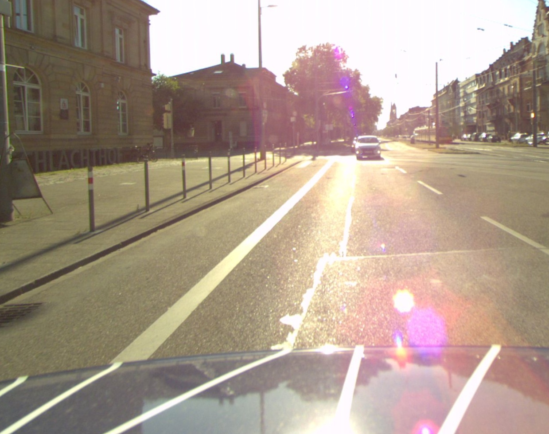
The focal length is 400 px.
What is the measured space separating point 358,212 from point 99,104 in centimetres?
1899

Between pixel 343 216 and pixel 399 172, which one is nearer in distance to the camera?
pixel 343 216

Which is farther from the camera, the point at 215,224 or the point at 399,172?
the point at 399,172

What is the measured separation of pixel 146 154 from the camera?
26.1 meters

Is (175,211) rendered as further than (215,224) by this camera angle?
Yes

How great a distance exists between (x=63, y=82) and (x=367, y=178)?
601 inches

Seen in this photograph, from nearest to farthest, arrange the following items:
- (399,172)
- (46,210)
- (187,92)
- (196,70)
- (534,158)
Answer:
(46,210), (399,172), (534,158), (187,92), (196,70)

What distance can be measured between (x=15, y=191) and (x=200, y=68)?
58.0 meters

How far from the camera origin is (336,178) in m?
15.7

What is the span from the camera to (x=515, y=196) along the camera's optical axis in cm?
961

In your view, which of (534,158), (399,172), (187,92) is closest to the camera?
(399,172)

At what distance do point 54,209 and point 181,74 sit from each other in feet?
167

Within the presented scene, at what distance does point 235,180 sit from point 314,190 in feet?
13.9

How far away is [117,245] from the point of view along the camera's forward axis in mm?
7347

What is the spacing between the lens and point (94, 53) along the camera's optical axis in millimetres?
22539

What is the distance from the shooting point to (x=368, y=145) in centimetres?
2568

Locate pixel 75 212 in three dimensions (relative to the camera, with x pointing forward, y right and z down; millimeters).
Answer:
(10356, -4298, -206)

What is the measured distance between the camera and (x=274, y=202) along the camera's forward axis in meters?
11.0

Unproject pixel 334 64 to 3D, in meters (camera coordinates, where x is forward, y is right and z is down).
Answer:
(58.91, 9.29, -23.32)

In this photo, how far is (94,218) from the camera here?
9.57 metres

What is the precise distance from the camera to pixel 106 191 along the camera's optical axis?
13809 mm

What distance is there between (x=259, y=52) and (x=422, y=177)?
51.6 feet

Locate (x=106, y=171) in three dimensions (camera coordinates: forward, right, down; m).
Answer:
(20.63, -7.48, -2.26)
